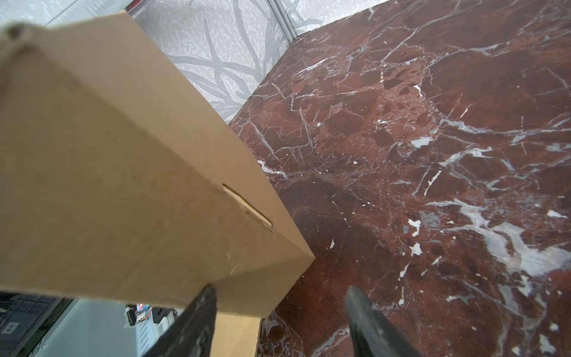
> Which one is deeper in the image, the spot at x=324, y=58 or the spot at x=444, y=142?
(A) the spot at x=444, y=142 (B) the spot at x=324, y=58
B
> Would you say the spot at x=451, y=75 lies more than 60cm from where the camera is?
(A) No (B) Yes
A
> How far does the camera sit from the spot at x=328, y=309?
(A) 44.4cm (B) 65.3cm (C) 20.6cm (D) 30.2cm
C
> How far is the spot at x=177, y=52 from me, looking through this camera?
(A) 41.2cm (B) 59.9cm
B
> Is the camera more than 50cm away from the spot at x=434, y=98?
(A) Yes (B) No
B
